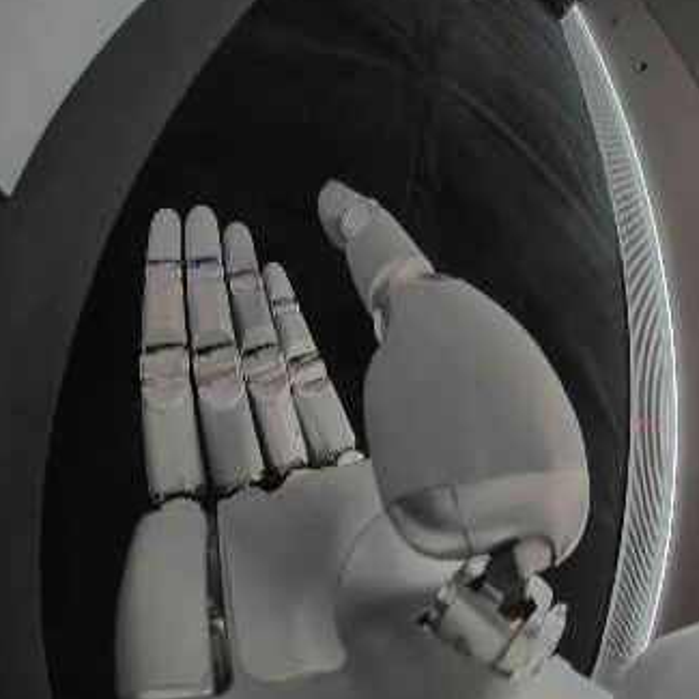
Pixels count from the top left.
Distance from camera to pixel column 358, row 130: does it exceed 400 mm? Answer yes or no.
Yes.
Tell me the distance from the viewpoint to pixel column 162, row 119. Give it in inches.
Roughly 7.8 in.
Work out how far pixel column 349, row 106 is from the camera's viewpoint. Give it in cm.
About 65.0 cm.
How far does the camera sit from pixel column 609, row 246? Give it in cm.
I'd estimate 118.0 cm.
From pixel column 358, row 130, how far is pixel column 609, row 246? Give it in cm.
I'd say 154.2 cm.
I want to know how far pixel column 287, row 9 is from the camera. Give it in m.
I'd estimate 0.604 m.
